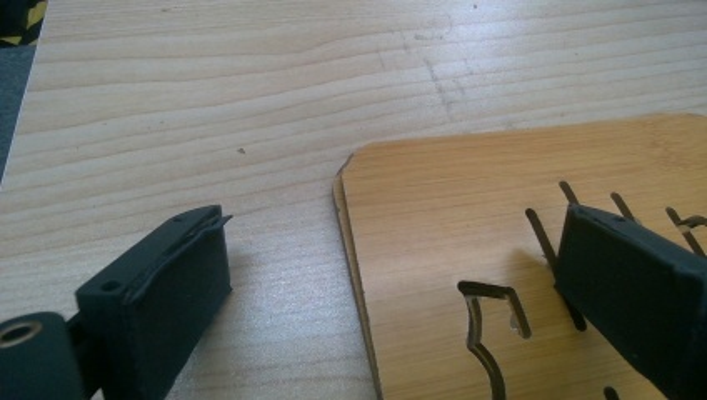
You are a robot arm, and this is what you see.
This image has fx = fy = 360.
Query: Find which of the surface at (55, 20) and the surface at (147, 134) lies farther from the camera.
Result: The farther one is the surface at (55, 20).
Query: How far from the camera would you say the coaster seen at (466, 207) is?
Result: The depth is 10.7 centimetres.
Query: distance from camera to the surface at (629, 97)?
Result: 14.6 centimetres.
